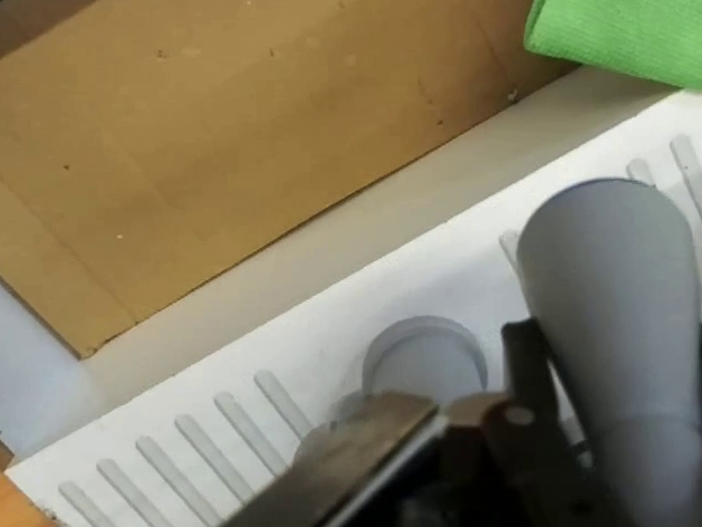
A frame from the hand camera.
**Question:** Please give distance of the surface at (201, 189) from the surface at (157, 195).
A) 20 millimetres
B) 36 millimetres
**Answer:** A

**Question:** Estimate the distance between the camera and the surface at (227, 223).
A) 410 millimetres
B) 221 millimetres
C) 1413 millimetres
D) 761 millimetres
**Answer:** A

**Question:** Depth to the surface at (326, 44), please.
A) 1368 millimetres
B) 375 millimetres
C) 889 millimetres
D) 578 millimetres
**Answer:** B

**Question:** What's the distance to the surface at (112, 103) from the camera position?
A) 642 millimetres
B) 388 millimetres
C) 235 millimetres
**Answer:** B

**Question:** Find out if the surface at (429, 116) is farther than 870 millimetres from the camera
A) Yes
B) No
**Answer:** B

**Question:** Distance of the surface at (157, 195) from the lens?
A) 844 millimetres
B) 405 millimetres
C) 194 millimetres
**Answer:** B

